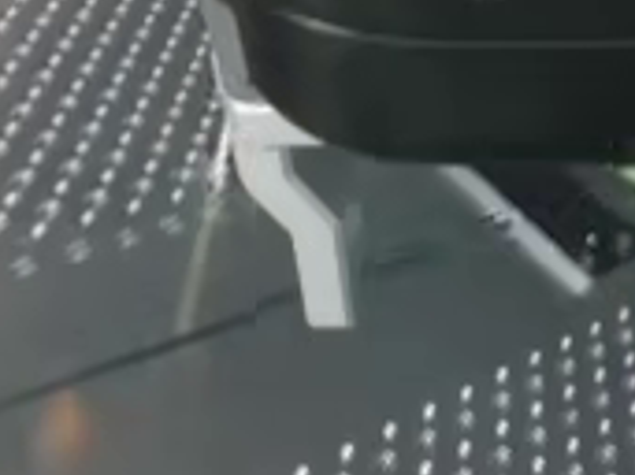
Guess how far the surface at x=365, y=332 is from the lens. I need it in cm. 43.8 cm.
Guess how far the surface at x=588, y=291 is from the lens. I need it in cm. 49.0 cm.
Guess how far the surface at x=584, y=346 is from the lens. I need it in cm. 46.0 cm.
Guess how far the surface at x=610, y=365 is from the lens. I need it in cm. 45.5 cm.
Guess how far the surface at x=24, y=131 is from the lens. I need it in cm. 48.6 cm.
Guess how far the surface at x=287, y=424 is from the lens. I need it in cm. 39.5 cm.
